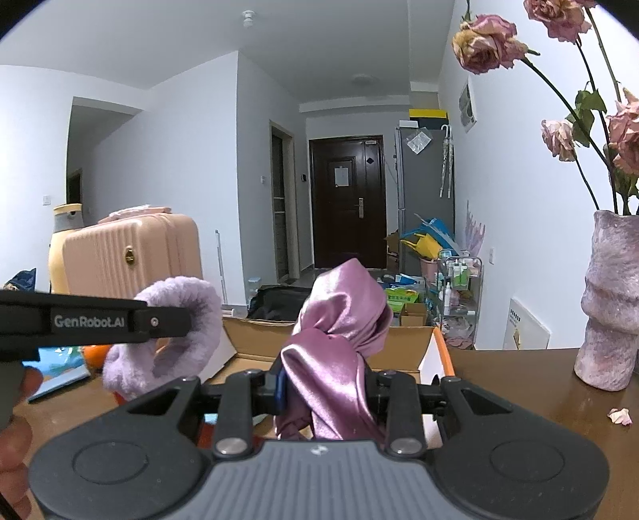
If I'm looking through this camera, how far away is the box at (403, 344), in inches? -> Its depth is about 14.9 in.
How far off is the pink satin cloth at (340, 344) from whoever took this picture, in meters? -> Close to 0.117 m.
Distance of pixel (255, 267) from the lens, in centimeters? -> The camera is 302.9 cm from pixel (255, 267).
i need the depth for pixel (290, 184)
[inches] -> 154.2 in or so.
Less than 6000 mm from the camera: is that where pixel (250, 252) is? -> yes
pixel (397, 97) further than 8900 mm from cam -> no
